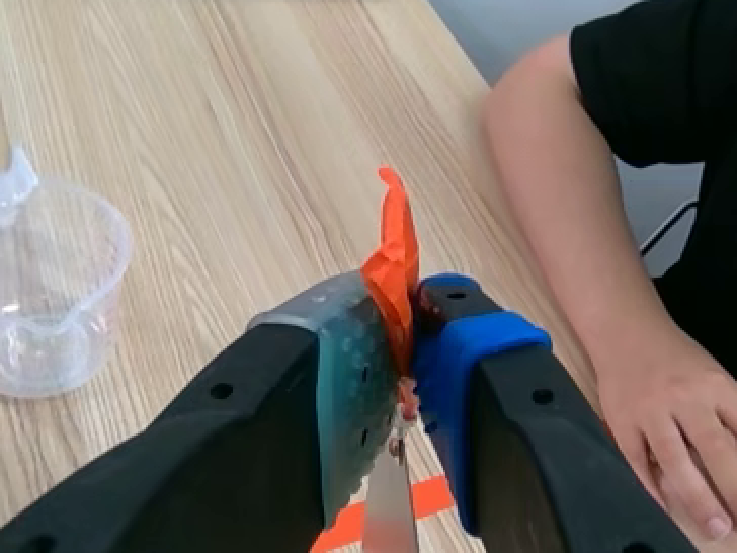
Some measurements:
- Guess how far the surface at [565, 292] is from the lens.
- 54.2cm
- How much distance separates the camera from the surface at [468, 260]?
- 57.4cm
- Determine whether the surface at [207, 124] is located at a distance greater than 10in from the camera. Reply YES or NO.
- YES
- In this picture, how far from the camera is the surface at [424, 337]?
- 12.3cm
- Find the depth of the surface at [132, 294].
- 50.1cm
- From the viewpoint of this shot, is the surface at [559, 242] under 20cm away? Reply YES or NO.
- NO
